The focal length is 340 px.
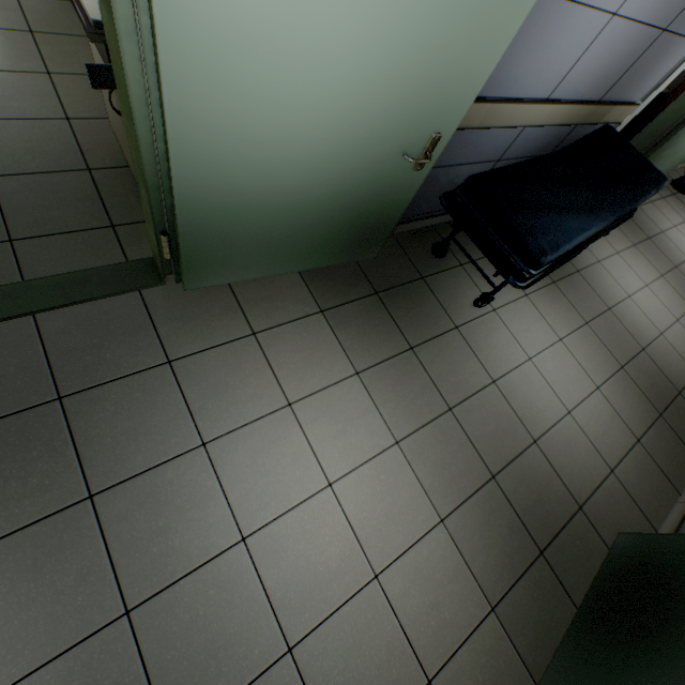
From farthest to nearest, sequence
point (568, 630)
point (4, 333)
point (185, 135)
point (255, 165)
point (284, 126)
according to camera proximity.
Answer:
point (568, 630) > point (4, 333) > point (255, 165) > point (284, 126) > point (185, 135)

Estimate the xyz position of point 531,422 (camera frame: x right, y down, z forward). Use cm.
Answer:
(141, 60, 256)

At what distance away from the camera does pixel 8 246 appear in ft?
6.22

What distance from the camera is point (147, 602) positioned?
1.44 meters

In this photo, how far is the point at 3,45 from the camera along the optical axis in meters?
2.51

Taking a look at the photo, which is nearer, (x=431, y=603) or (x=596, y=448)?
(x=431, y=603)

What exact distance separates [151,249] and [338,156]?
4.37 ft

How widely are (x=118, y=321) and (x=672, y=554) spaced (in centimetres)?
338

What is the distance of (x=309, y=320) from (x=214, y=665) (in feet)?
5.79

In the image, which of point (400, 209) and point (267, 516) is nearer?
point (267, 516)

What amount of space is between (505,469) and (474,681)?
43.9 inches

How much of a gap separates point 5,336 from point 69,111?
5.88 ft

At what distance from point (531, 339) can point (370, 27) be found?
257 centimetres

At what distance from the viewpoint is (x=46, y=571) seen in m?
1.39

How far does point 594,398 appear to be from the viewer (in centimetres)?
289

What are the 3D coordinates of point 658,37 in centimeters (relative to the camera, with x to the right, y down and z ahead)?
(228, -219, 246)

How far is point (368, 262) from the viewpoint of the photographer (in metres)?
2.74

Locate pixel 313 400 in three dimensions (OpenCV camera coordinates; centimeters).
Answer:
(-18, 35, 207)

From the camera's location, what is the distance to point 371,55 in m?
1.30

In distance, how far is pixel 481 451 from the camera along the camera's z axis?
230 cm

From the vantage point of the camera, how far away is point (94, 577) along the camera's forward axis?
4.67 ft

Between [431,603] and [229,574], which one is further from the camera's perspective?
[431,603]

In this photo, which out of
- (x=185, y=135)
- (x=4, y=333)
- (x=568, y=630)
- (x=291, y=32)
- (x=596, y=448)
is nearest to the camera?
(x=291, y=32)
